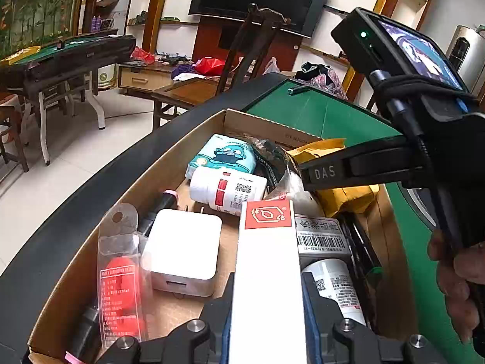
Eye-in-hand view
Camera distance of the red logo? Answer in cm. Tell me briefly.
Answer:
12.4 cm from the camera.
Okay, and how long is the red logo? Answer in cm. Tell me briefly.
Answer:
Approximately 2.3 cm.
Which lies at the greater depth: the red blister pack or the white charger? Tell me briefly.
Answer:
It would be the white charger.
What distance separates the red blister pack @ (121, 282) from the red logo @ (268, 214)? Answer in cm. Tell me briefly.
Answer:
It's about 8.5 cm.
